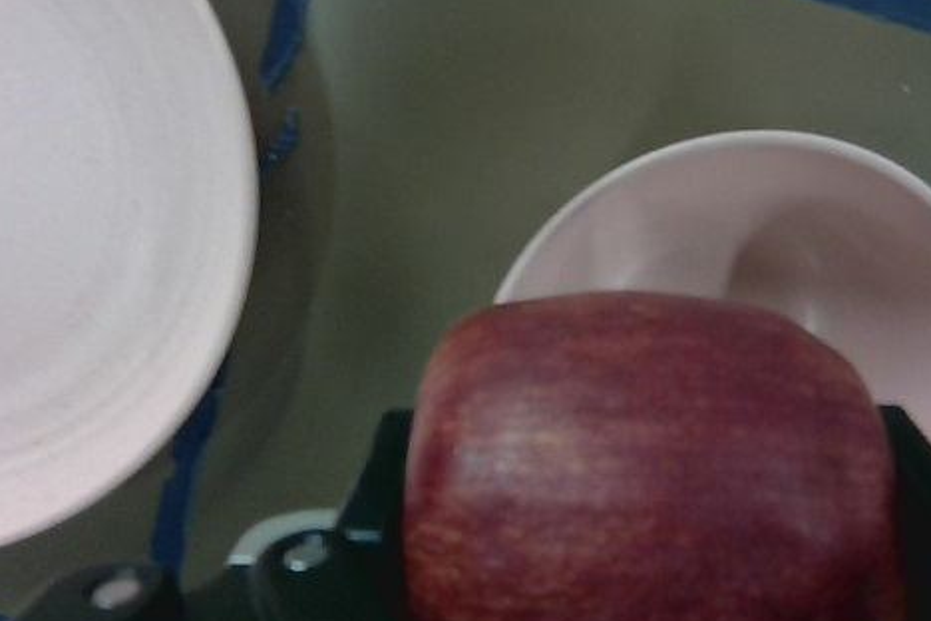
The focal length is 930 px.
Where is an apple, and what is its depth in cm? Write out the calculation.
Position in the image: (647, 504)
Opposite edges: (404, 502), (892, 502)
Size in pixels = 892 - 404 = 488 px
Physical size ≈ 6.6 cm
Distance from the camera = focal length × physical size / size in pixels = 930 × 6.6 / 488 = 12.6 cm
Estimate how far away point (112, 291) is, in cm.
24.4
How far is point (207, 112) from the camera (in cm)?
22.1
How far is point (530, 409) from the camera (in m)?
0.125
